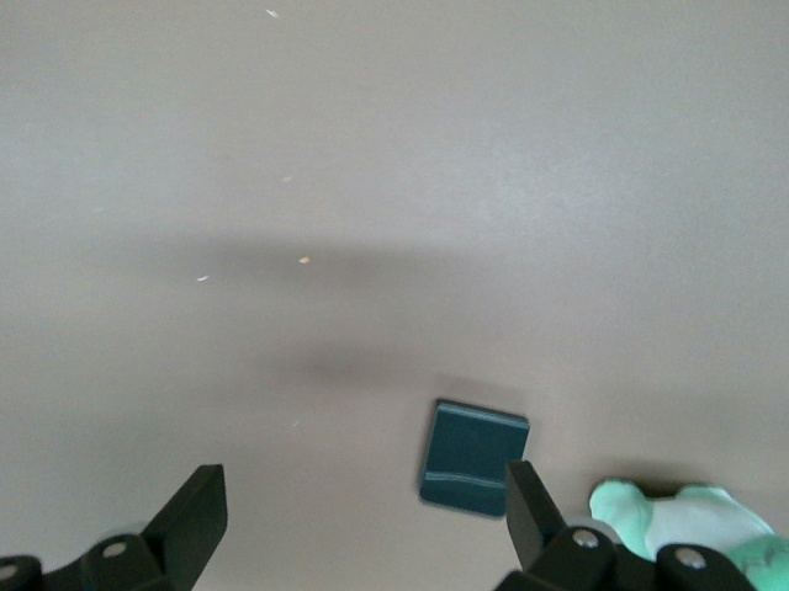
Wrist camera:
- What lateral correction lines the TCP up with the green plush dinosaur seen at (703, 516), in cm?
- Right by 20.7 centimetres.
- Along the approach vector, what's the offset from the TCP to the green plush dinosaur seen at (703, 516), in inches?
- About 4.9 inches.
